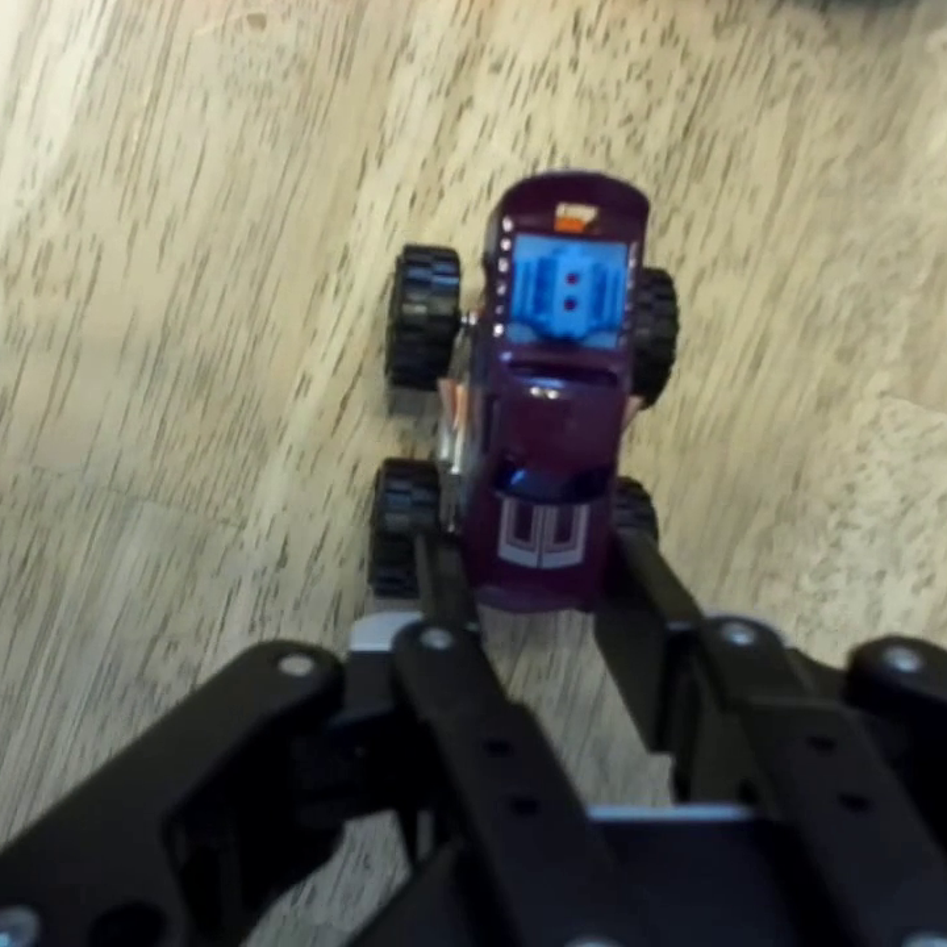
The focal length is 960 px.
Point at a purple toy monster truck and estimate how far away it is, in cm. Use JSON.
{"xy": [549, 363], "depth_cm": 14.8}
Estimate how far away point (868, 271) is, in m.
0.212
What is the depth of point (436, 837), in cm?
10.0
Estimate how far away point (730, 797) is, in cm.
10.7
